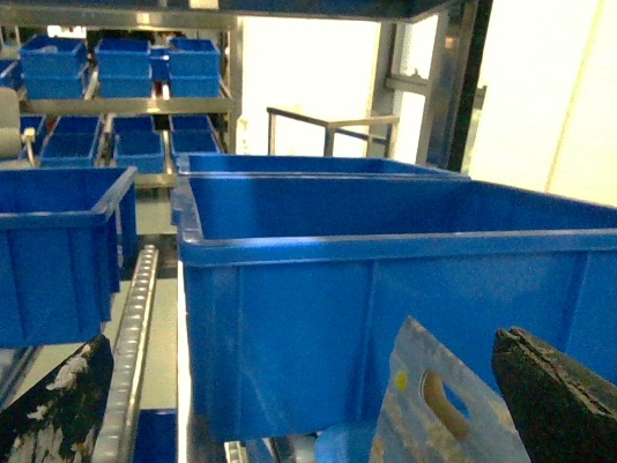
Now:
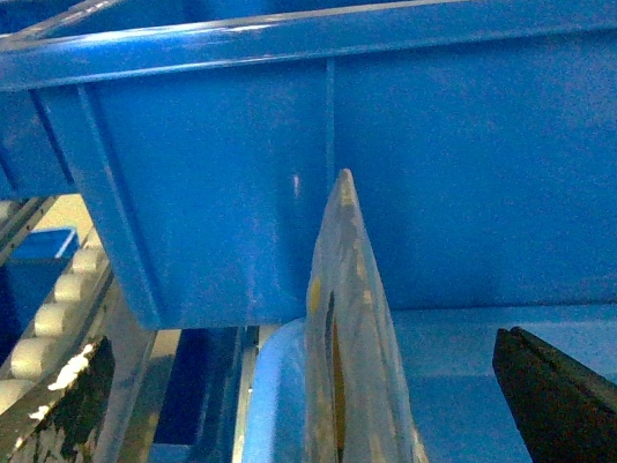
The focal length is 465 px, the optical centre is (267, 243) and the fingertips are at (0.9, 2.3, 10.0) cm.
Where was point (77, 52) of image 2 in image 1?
[249, 249]
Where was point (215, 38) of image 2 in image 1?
[320, 246]
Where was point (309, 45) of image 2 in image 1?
[367, 253]
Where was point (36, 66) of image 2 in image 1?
[222, 253]
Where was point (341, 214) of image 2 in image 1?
[420, 335]
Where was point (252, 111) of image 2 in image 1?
[327, 285]
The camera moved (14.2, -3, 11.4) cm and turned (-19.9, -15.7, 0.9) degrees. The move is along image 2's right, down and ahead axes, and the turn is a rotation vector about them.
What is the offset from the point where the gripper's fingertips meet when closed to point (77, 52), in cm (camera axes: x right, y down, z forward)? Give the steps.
In image 1: (249, 249)
Lens distortion: small
Corrected for the turn = (249, 249) rotated by (19.9, 15.7, -0.9) degrees = (381, 77)
Parallax in x = 381 - 77 = 304 px
Pixels from centre = 381 - 267 = 114 px
Depth = (focal length * move right - pixels from centre * move ahead) / parallax = (465 * 14.2 - 114 * 11.4) / 304 = (6603 - 1299.6) / 304 = 5303.4 / 304 = 17.4 cm
Right of the camera = (x - centre x) * depth / focal length = (77 - 267) * 17.4 / 465 = -7.1 cm
Down from the camera = (y - centre y) * depth / focal length = (52 - 243) * 17.4 / 465 = -7.1 cm
Offset = (right, down, depth) - fingertips = (-7.1, -7.1, 17.4) - (0.9, 2.3, 10.0) = (-8.0, -9.4, 7.4) cm
Between the fingers? no
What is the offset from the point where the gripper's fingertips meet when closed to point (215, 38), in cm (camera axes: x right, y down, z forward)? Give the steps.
In image 1: (320, 246)
Lens distortion: small
Corrected for the turn = (320, 246) rotated by (19.9, 15.7, -0.9) degrees = (465, 68)
Parallax in x = 465 - 215 = 250 px
Pixels from centre = 465 - 267 = 198 px
Depth = (focal length * move right - pixels from centre * move ahead) / parallax = (465 * 14.2 - 198 * 11.4) / 250 = (6603 - 2257.2) / 250 = 4345.8 / 250 = 17.4 cm
Right of the camera = (x - centre x) * depth / focal length = (215 - 267) * 17.4 / 465 = -1.9 cm
Down from the camera = (y - centre y) * depth / focal length = (38 - 243) * 17.4 / 465 = -7.7 cm
Offset = (right, down, depth) - fingertips = (-1.9, -7.7, 17.4) - (0.9, 2.3, 10.0) = (-2.8, -10.0, 7.4) cm
Between the fingers? no
